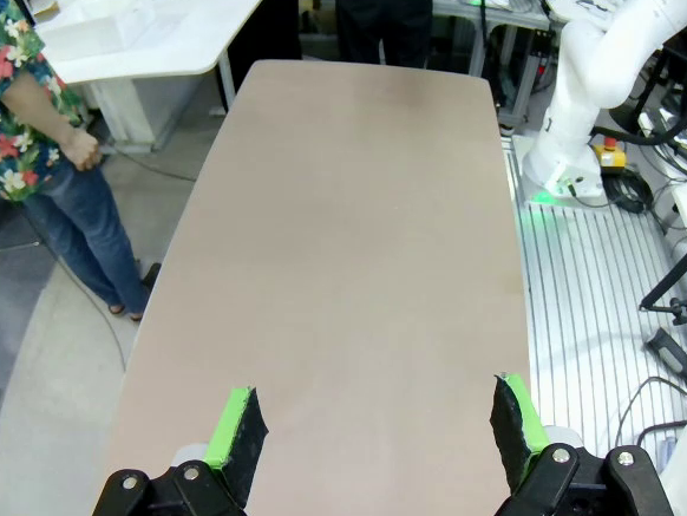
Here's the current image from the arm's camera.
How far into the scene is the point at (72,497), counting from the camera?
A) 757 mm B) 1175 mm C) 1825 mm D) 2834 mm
B)
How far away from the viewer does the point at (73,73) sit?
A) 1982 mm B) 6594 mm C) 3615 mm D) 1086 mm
D)
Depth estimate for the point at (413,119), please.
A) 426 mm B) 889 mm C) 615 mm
B)
